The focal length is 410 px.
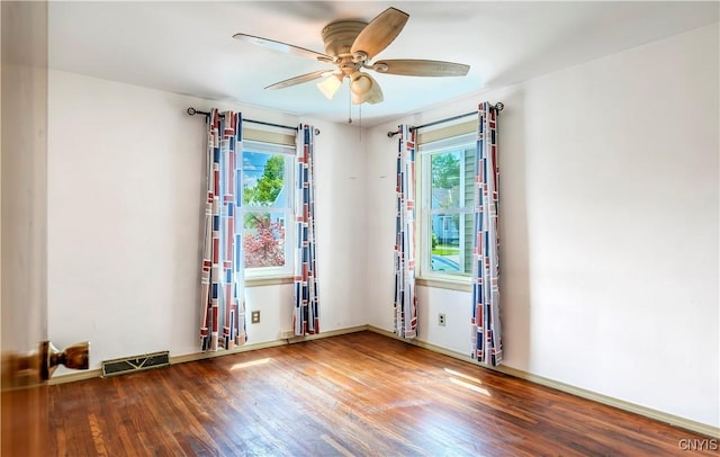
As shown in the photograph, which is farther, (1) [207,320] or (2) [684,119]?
(1) [207,320]

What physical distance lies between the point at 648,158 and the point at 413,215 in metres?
2.06

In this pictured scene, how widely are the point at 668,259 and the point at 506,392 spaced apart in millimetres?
1393

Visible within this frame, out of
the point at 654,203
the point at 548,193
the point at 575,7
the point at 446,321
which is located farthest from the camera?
the point at 446,321

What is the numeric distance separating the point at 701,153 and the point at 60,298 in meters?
4.46

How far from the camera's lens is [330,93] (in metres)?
2.63

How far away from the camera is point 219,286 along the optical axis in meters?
3.66

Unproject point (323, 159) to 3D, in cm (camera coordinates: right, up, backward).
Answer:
(-41, 77, -455)

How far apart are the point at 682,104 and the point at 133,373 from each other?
4372 mm

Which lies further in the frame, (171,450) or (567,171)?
(567,171)

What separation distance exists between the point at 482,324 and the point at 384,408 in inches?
44.5

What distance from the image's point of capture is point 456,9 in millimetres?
2205

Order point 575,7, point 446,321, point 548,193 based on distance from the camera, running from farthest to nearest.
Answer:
point 446,321, point 548,193, point 575,7

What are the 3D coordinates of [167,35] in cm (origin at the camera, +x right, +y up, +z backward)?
(-119, 119, -251)

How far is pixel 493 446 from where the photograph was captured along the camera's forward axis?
2248 millimetres

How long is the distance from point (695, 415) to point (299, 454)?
2.33 meters

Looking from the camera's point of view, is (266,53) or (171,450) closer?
(171,450)

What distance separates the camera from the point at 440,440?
2314mm

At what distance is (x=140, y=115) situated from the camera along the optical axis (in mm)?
3434

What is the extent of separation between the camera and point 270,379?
3246 mm

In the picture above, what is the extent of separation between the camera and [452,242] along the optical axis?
400 centimetres

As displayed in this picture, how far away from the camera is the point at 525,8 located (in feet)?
7.18

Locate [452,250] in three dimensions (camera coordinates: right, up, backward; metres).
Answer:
(0.91, -0.22, -4.00)
